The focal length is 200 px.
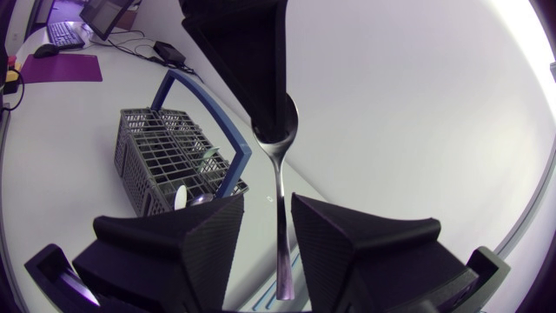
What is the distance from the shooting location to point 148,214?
231mm

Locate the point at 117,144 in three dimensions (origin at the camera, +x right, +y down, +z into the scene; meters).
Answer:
(-0.277, -0.003, 0.282)

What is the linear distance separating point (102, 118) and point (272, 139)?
18.96 inches

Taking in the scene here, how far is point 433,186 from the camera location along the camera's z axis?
21.14 inches

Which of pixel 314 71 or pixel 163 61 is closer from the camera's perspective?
pixel 314 71

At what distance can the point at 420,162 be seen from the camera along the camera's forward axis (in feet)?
1.831

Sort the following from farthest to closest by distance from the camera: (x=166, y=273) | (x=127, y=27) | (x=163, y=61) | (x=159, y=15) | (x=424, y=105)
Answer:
(x=127, y=27) → (x=159, y=15) → (x=163, y=61) → (x=424, y=105) → (x=166, y=273)

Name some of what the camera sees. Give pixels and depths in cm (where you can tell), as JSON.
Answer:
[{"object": "silver spoon", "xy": [278, 188]}, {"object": "black wedge", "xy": [248, 60], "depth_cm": 9.3}]

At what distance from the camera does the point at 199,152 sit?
309mm

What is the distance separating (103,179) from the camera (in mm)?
261

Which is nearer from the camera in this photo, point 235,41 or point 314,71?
point 235,41

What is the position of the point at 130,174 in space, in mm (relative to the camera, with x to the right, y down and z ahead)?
(-220, 44, 254)

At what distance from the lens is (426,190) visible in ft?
1.812

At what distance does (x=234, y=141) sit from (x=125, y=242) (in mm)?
190

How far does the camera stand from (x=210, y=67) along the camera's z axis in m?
0.945

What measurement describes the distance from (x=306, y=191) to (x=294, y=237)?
0.249 metres

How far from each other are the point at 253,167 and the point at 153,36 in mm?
1467

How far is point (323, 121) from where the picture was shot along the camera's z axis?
0.716 meters
